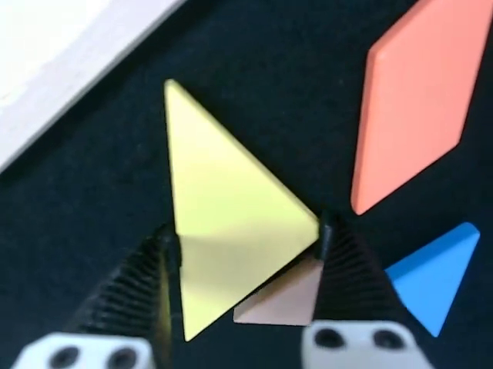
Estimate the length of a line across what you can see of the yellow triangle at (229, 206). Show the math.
Actual size: about 3.8 cm
Edge pixels: (174, 211), (298, 200)
Size in pixels = sqrt((298 - 174)^2 + (211 - 200)^2) = 124 px
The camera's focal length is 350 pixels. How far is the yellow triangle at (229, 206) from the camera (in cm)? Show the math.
Distance = focal length * actual size / size in pixels = 350 * 3.8 / 124 = 10.7 cm
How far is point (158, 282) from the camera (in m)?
0.095
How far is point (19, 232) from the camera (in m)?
0.127
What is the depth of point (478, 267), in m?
0.127
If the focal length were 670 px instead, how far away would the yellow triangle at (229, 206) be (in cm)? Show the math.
Distance = focal length * actual size / size in pixels = 670 * 3.8 / 124 = 20.5 cm
